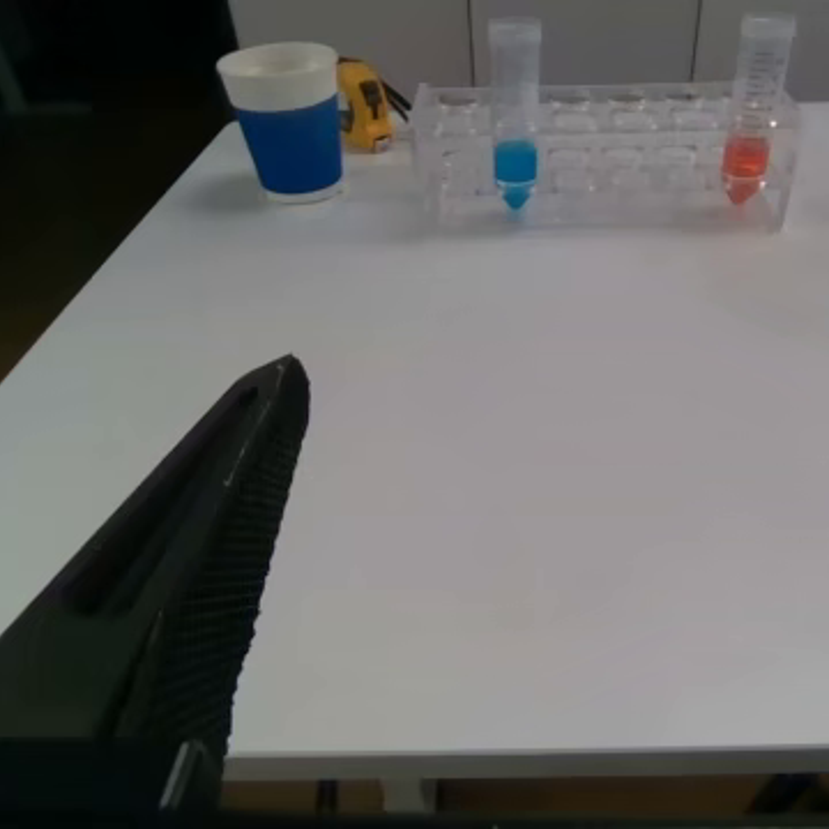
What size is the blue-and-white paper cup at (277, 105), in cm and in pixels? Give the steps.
Physical span ≈ 10.6 cm
Edge pixels: (276, 45), (281, 201)
Span in the image = √((281 - 276)² + (201 - 45)²) = 156 px
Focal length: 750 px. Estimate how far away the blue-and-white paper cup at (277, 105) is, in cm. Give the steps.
Depth = focal length × physical span / span in the image = 750 × 10.6 / 156 = 51.0 cm
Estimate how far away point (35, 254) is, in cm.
207.7
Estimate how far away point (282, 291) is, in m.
0.439
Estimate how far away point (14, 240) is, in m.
2.138
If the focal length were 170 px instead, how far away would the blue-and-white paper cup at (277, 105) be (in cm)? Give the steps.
Depth = focal length × physical span / span in the image = 170 × 10.6 / 156 = 11.6 cm
